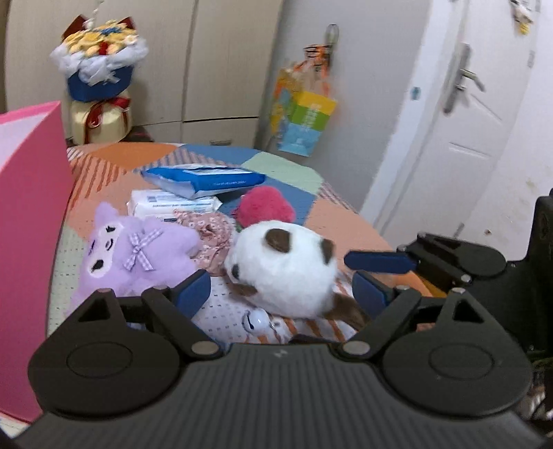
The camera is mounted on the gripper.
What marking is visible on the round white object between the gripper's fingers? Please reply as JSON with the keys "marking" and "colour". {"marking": "patches", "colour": "brown"}
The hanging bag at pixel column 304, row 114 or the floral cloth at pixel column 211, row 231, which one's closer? The floral cloth.
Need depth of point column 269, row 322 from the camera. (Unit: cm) About 17.9 cm.
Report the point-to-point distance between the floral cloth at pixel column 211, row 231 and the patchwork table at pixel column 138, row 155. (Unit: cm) About 24.2 cm.
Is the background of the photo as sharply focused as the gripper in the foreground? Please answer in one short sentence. No, the background appears softer and more blurred than the gripper.
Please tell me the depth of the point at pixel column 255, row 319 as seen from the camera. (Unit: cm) About 17.6 cm.
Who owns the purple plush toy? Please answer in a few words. Cannot be determined from the photo.
